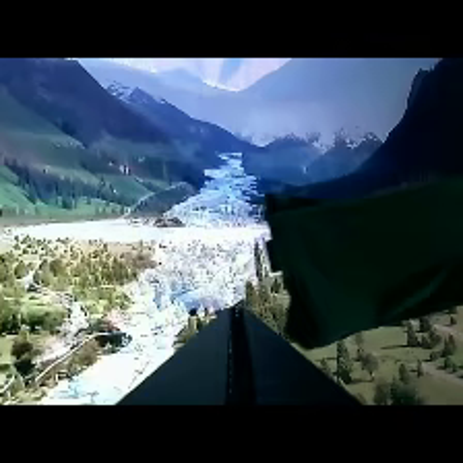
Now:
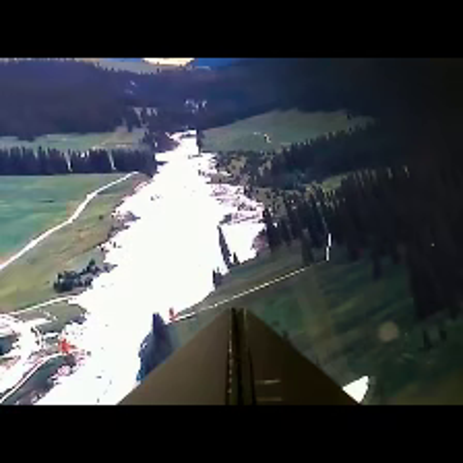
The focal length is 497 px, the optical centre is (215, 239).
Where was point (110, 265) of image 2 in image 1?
[153, 265]
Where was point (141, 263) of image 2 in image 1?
[182, 267]
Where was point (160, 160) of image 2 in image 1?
[210, 174]
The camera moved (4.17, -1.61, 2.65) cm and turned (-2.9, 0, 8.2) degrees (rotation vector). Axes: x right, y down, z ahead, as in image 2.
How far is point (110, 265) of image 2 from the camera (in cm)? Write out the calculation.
Same point in image 1: (153, 265)
Lens distortion: small
Without the rotation = (153, 265) rotated by (2.9, 0, -8.2) degrees = (156, 248)
Shift in x = 156 - 110 = 46 px
Pixels from centre = 156 - 215 = -59 px
Depth = (focal length * move right - pixels from centre * move ahead) / shift = (497 * 4.17 - (-59) * 2.65) / 46 = (2072.49 - (-156.35)) / 46 = 2228.84 / 46 = 48.5 cm
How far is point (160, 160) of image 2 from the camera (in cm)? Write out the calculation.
Same point in image 1: (210, 174)
Lens distortion: small
Without the rotation = (210, 174) rotated by (2.9, 0, -8.2) degrees = (199, 150)
Shift in x = 199 - 160 = 39 px
Pixels from centre = 199 - 215 = -16 px
Depth = (focal length * move right - pixels from centre * move ahead) / shift = (497 * 4.17 - (-16) * 2.65) / 39 = (2072.49 - (-42.4)) / 39 = 2114.89 / 39 = 54.2 cm
